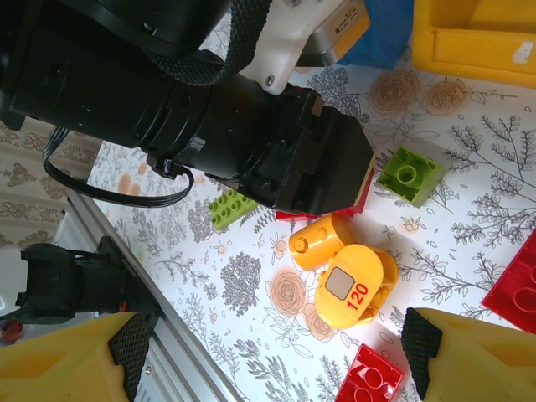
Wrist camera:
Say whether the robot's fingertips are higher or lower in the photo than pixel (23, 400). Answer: The robot's fingertips are higher in the photo.
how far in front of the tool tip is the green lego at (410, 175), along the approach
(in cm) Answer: I'd say 14.5 centimetres.
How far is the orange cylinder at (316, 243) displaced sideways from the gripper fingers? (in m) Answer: It comes to 0.036 metres to the right.
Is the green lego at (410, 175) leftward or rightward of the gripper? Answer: Right, as far as I can tell.
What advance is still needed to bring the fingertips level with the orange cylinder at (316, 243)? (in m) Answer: Still 0.147 metres.
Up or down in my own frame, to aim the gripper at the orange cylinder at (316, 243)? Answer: Shift down.
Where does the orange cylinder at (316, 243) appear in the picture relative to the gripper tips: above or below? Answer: The orange cylinder at (316, 243) appears above the gripper tips in the picture.
